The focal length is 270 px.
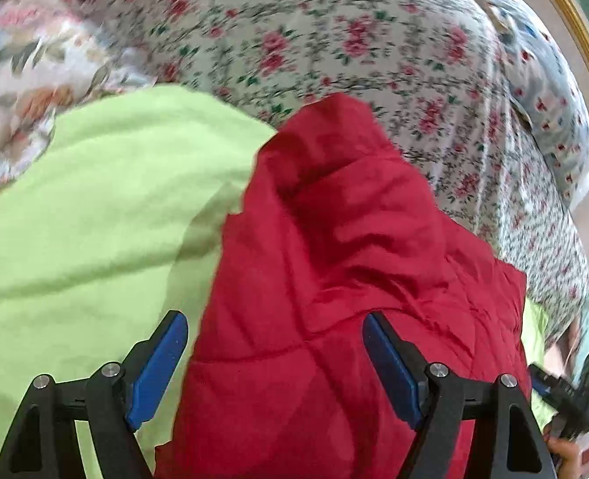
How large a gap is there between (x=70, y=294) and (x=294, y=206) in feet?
0.539

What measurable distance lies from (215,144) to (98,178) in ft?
0.407

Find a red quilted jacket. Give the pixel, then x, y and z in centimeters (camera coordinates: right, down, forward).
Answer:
[353,305], at (3.2, 3.6, 14.2)

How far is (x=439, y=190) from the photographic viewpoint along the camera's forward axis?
0.404 m

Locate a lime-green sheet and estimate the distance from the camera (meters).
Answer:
(68, 239), 0.149 meters

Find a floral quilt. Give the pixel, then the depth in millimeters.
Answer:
(331, 41), 256 millimeters

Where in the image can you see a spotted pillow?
(551, 85)

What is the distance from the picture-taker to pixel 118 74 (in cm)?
23.9

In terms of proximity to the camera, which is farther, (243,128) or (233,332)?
(243,128)

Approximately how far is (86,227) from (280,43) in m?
0.282

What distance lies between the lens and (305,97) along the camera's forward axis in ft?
1.016

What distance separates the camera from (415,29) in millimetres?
233

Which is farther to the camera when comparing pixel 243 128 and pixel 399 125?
pixel 399 125

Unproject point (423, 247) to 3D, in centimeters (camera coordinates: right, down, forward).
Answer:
(8.7, 0.5, 16.7)

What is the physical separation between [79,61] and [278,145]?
0.254m

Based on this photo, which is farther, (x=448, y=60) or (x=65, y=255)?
(x=448, y=60)

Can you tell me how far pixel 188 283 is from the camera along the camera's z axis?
7.66 inches

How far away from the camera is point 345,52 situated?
26.5cm

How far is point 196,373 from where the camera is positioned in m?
0.104

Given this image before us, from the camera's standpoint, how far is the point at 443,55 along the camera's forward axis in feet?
0.822

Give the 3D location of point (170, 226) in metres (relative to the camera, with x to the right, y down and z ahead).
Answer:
(-0.099, -0.010, 0.202)
